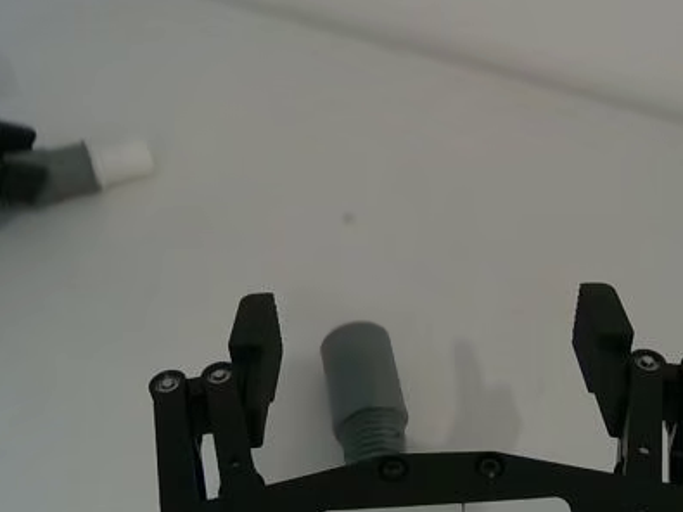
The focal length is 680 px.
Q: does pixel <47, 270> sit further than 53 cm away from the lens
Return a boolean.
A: False
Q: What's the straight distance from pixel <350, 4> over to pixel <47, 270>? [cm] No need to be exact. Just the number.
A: 25
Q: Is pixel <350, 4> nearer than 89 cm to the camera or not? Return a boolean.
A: True
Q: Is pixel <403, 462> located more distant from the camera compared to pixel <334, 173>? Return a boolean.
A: False
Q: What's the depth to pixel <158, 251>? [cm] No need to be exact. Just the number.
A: 34
